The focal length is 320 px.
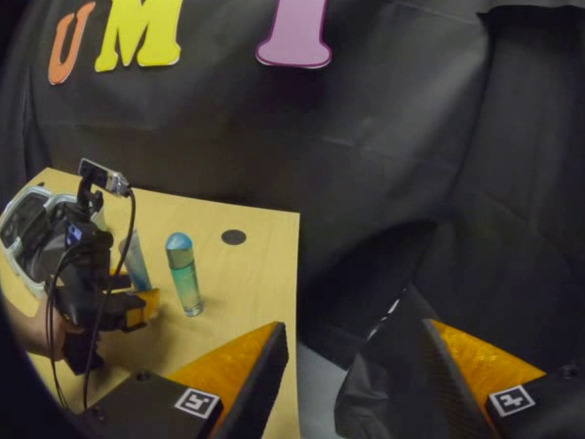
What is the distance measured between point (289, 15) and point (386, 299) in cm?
94.2

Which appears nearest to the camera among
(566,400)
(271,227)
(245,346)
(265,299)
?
(566,400)

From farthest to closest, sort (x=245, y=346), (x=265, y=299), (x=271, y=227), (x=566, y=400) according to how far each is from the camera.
(x=271, y=227) → (x=265, y=299) → (x=245, y=346) → (x=566, y=400)

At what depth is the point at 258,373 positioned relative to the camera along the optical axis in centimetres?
10.2

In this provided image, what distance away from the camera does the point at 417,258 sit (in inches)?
34.21

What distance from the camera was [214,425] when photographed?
0.070 metres

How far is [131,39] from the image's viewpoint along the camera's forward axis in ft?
1.983

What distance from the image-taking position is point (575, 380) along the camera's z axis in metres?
0.054

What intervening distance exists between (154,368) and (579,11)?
1.000 m

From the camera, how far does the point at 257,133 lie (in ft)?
2.378

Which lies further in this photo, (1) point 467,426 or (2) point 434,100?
(2) point 434,100

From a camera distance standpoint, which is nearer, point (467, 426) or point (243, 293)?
point (467, 426)

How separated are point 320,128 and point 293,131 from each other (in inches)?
2.41

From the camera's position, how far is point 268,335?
13.3cm

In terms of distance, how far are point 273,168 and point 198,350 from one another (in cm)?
50.4

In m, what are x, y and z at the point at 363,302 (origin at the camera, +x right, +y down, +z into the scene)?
(0.222, 0.307, 0.990)

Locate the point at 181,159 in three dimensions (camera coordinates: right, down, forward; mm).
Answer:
(-287, -169, 773)

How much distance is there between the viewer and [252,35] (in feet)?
1.961

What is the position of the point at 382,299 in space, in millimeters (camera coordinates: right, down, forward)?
(282, 294, 968)

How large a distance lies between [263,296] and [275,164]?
0.361m

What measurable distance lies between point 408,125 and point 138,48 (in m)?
0.707

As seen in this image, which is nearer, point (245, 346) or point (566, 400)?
point (566, 400)

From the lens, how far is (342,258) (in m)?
0.904
